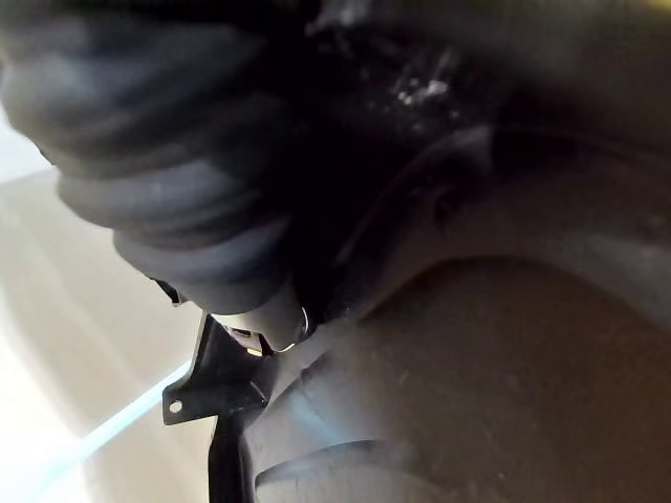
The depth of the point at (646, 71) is 0.062 m.
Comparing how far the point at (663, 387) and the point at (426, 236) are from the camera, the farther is the point at (426, 236).
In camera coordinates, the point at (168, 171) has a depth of 0.073 m.
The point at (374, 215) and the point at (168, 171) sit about 0.062 m from each other.
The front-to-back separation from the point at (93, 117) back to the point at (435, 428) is 0.038 m.
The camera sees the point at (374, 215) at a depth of 0.108 m.
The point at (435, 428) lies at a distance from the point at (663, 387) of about 0.053 m.
